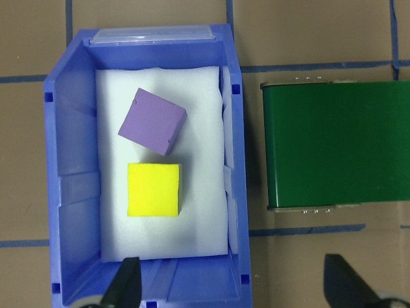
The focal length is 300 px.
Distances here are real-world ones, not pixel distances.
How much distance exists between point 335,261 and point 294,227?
0.317 m

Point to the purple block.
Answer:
(152, 121)

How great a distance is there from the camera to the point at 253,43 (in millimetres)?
439

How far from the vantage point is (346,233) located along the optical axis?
1.412 ft

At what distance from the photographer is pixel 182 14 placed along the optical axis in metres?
0.441

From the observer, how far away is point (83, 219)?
35.5cm

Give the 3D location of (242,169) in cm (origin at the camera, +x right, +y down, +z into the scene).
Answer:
(3.8, 1.6, 30.7)

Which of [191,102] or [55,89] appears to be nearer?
[55,89]

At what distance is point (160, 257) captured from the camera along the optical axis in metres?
0.399

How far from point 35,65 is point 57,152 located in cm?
20.5

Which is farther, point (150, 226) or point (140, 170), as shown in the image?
point (150, 226)

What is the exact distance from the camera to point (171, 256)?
1.309ft

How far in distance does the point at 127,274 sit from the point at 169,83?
31.9 centimetres

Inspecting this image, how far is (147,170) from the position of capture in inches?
13.72

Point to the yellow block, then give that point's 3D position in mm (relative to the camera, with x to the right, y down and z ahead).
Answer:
(154, 190), at (-59, 42, 348)

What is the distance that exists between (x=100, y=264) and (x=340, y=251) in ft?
1.095

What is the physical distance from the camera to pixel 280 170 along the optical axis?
0.366m

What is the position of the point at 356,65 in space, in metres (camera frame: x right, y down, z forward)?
(0.222, -0.129, 0.436)

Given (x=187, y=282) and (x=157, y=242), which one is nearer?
(x=187, y=282)
